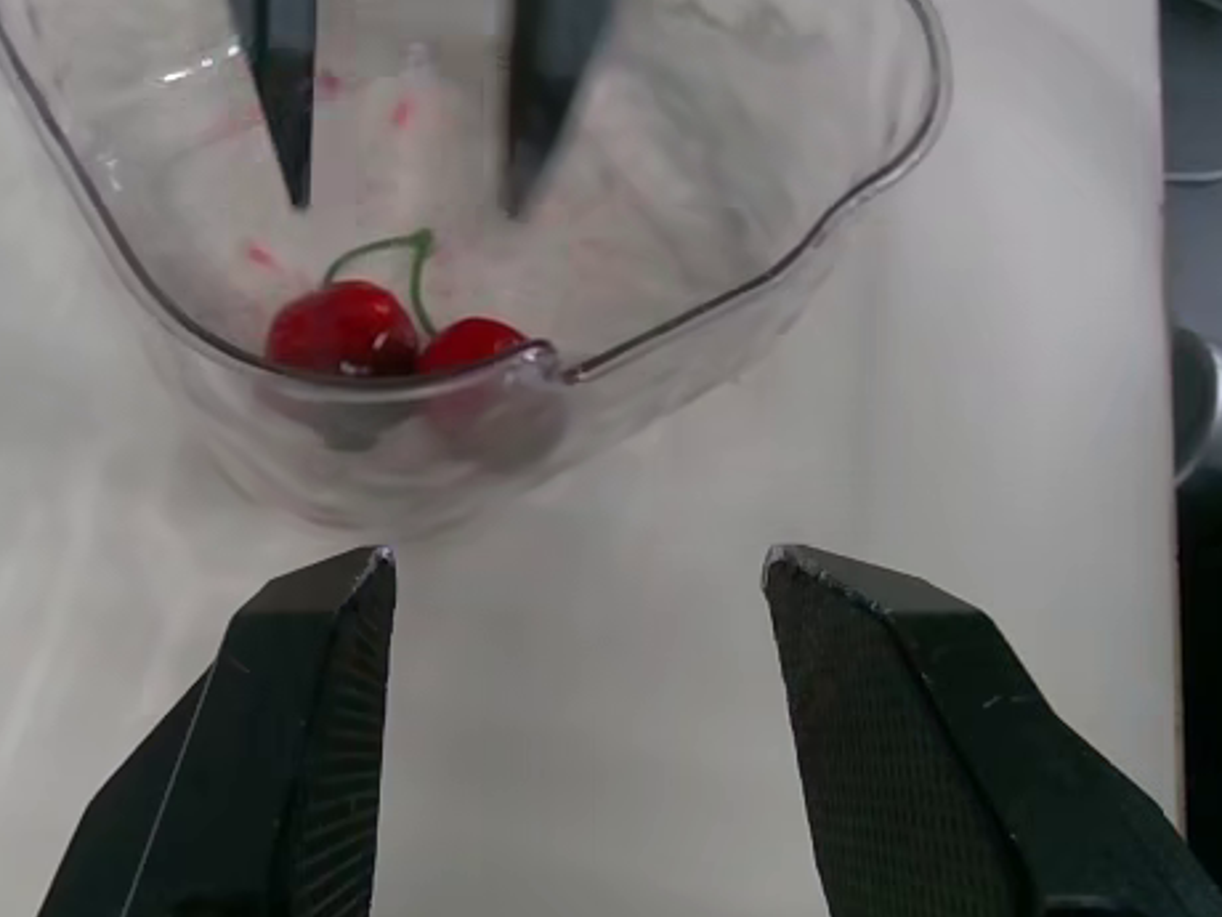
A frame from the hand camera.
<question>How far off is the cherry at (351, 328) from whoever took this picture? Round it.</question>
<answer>About 0.21 m from the camera.</answer>
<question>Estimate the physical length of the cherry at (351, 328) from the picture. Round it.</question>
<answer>That's around 0.03 m.</answer>
